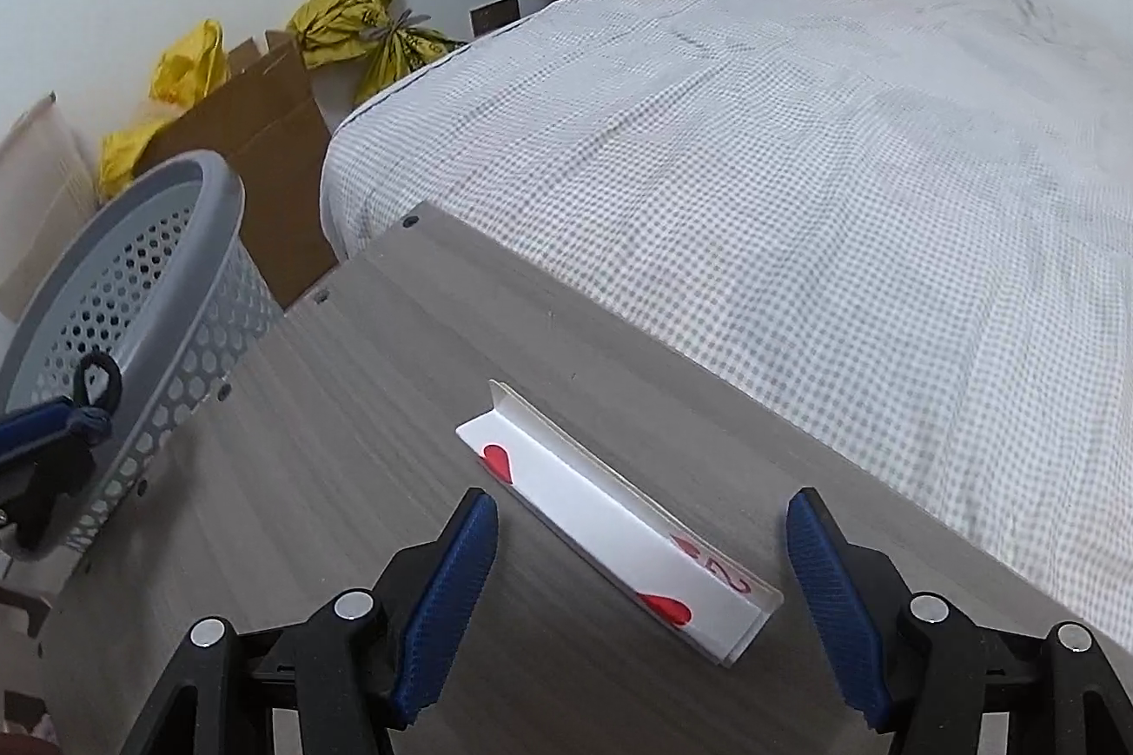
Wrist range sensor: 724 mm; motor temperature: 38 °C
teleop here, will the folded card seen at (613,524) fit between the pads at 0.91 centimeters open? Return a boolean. False
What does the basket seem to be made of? It seems to be made of plastic.
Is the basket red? No, the basket is grey.
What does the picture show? A folded playing card with red hearts lies on a grey wood-grain surface between two blue-padded gripper fingers, with a grey basket, a cardboard piece, yellow bags and a checked cloth behind.
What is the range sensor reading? 724 mm
